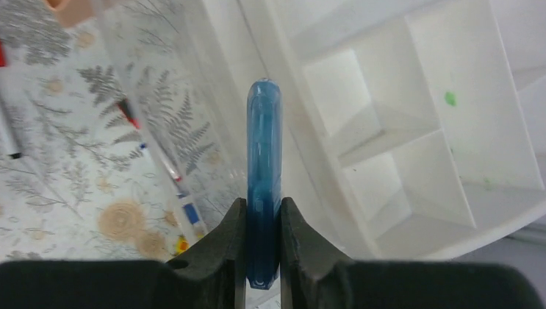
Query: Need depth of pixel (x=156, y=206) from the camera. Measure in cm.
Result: I'd estimate 35.0 cm.
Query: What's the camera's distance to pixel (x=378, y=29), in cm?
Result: Roughly 19.8 cm.
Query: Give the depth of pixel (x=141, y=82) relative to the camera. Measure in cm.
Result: Approximately 34.8 cm.
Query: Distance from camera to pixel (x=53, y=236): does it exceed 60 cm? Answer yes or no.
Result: no
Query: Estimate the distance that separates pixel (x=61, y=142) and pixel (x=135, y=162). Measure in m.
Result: Straight line: 0.074 m.
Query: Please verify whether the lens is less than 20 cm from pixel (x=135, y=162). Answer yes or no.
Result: no
